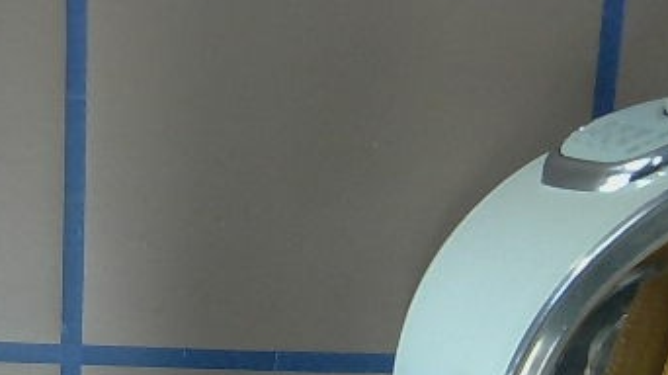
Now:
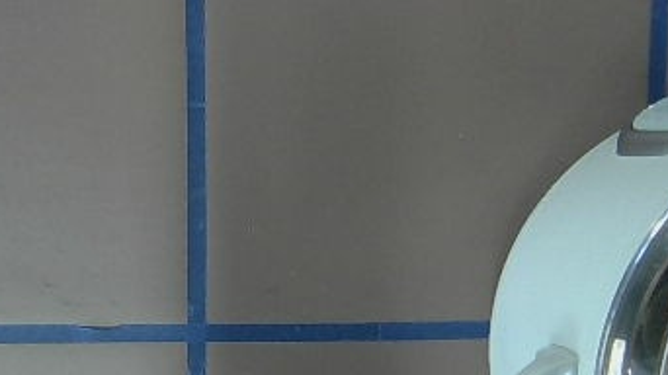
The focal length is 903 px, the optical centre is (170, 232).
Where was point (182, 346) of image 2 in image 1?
[54, 368]
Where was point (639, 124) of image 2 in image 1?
[567, 148]
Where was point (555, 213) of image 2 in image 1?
[470, 244]
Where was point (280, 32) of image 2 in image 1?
[174, 16]
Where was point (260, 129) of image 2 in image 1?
[148, 128]
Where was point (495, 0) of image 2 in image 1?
out of view
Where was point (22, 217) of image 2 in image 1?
out of view
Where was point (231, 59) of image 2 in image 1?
[117, 46]
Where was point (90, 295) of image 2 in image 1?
out of view
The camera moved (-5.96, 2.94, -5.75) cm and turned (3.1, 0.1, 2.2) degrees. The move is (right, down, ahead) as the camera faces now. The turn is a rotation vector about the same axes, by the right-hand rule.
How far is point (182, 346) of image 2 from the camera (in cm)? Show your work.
Match in image 1: (54, 368)
Lens distortion: small
Without the rotation = (54, 368) rotated by (-3.1, -0.1, -2.2) degrees = (58, 423)
Parallax in x = 58 − 182 = -124 px
Pixels from centre = 58 − 170 = -112 px
Depth = (focal length × move right − pixels from centre × move ahead) ÷ parallax = (903 × (-5.96) − (-112) × (-5.75)) ÷ (-124) = (-5381.88 − 644) ÷ (-124) = -6025.88 ÷ (-124) = 48.6 cm
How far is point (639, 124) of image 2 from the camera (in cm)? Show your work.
Match in image 1: (567, 148)
Lens distortion: small
Without the rotation = (567, 148) rotated by (-3.1, -0.1, -2.2) degrees = (561, 182)
Parallax in x = 561 − 639 = -78 px
Pixels from centre = 561 − 170 = 391 px
Depth = (focal length × move right − pixels from centre × move ahead) ÷ parallax = (903 × (-5.96) − 391 × (-5.75)) ÷ (-78) = (-5381.88 − (-2248.25)) ÷ (-78) = -3133.63 ÷ (-78) = 40.2 cm
